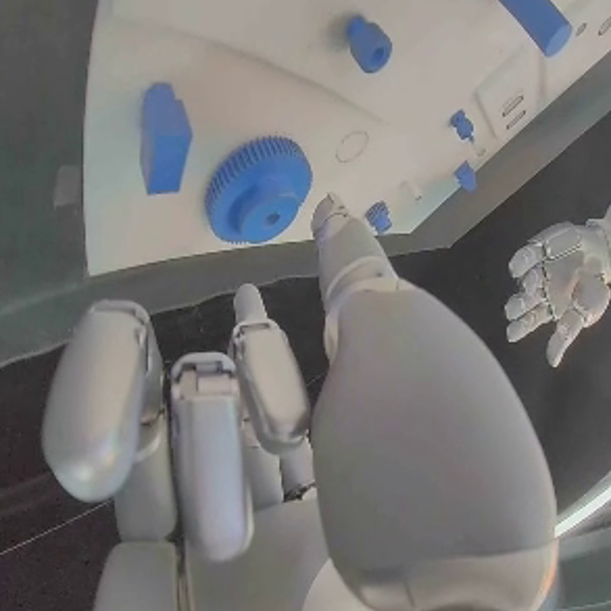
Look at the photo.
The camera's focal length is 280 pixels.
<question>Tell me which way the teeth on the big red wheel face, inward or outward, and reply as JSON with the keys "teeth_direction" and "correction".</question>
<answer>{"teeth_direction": "outward", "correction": "The big toothed wheel is blue, not red."}</answer>
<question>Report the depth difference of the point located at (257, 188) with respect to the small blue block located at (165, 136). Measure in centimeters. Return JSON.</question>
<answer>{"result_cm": 5.8}</answer>
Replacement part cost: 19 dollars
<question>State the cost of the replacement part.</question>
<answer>19 dollars</answer>
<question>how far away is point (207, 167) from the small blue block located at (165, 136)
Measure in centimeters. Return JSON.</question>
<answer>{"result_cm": 5.4}</answer>
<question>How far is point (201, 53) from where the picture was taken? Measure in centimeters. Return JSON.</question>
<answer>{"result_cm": 8.1}</answer>
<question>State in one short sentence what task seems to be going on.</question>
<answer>A robot seems to be handling or assembling blue parts on a pale board.</answer>
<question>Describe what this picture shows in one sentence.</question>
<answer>A grey robotic hand is held in front of a pale board with several blue parts on it, including a large toothed wheel, while another robotic hand is visible at the right.</answer>
